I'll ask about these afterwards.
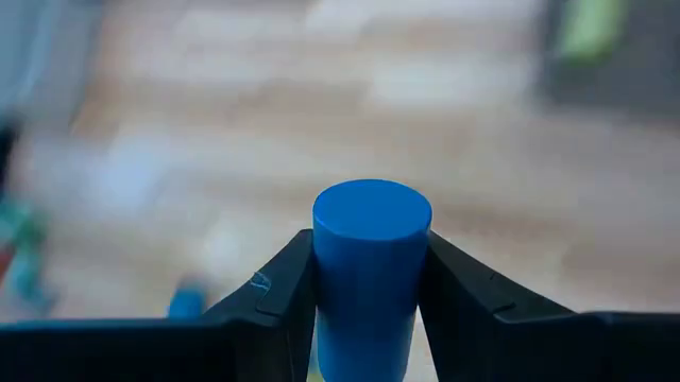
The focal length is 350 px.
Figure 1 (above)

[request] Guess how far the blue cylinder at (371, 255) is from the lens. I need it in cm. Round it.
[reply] 8 centimeters
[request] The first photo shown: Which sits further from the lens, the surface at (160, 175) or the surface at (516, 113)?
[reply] The surface at (160, 175)
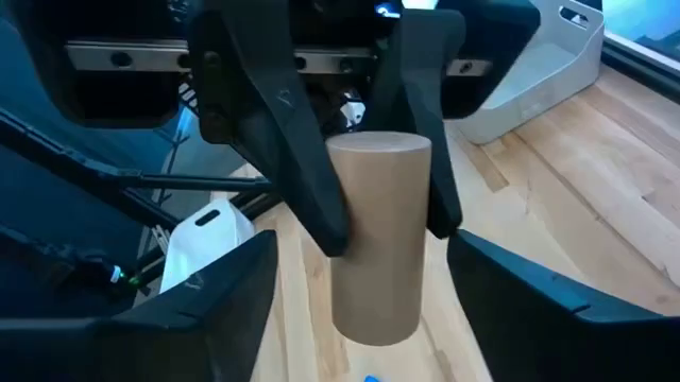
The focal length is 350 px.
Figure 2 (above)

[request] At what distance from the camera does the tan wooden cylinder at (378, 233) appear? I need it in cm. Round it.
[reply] 9 centimeters
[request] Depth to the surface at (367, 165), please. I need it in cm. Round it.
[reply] 9 centimeters
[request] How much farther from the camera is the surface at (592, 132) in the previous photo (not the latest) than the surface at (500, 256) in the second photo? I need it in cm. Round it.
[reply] 17 centimeters
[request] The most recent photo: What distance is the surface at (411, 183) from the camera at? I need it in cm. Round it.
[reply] 9 centimeters
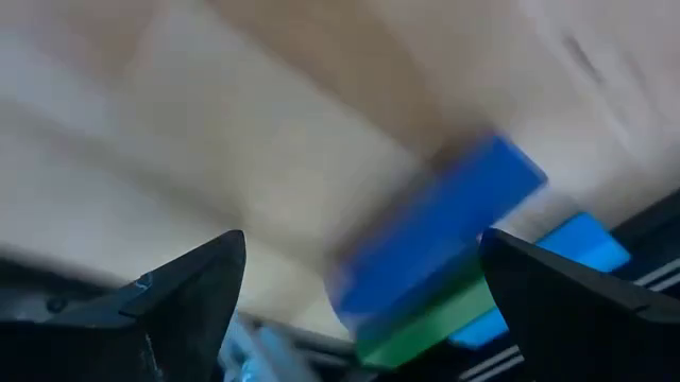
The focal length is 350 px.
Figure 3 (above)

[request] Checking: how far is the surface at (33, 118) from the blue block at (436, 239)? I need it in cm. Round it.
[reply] 12 centimeters
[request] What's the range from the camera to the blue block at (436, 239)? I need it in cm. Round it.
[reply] 12 centimeters
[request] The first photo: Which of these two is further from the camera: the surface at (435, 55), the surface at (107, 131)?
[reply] The surface at (107, 131)
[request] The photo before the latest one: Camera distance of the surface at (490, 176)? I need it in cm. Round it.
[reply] 45 centimeters
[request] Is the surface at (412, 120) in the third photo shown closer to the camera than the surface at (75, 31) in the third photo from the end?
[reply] Yes
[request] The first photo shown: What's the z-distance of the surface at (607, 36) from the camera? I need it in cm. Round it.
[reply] 26 centimeters
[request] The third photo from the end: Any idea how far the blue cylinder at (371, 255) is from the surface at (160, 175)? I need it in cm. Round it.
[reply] 37 centimeters
